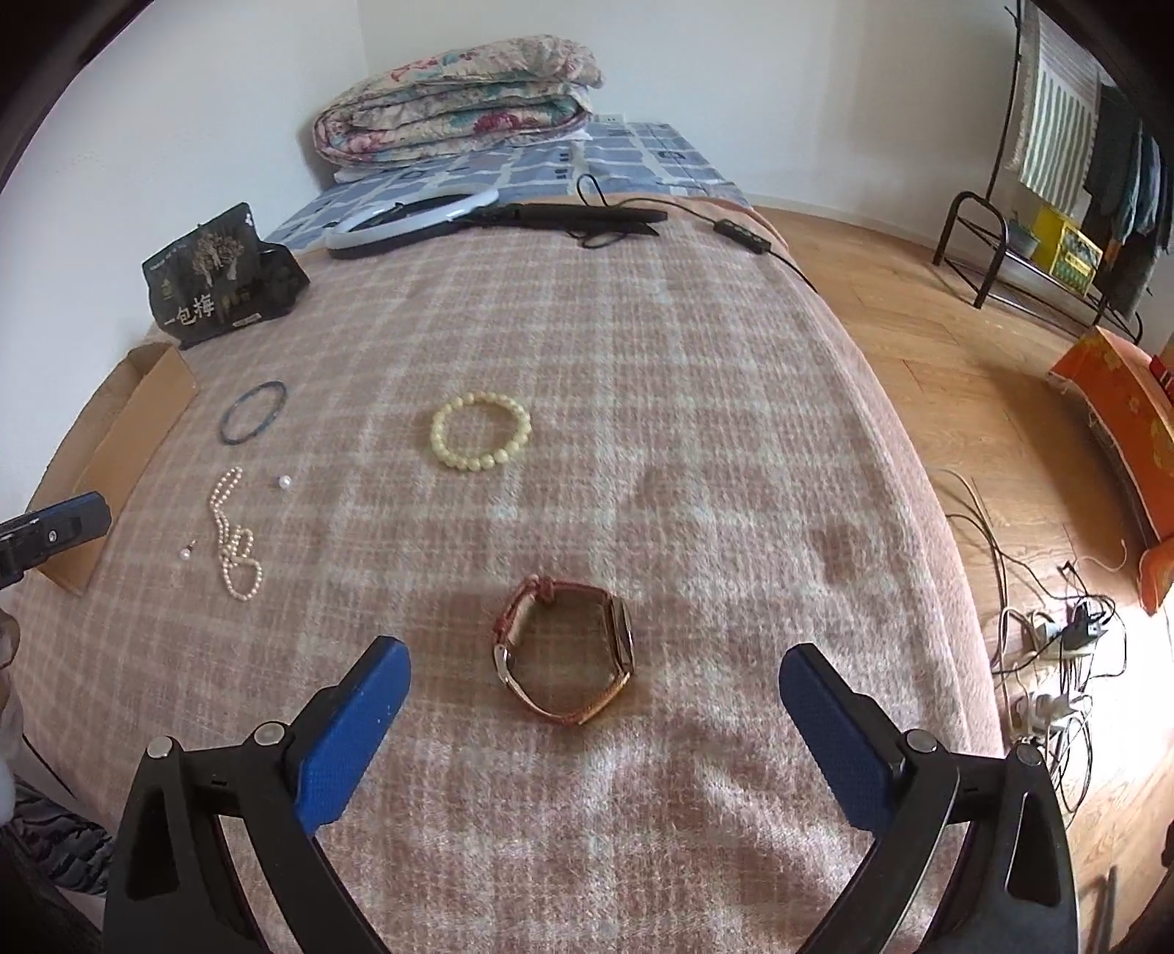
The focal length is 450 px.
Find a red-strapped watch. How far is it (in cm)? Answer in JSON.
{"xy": [536, 588], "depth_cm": 18.5}
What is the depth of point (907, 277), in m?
1.073
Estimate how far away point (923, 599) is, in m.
0.181
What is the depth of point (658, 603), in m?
0.194
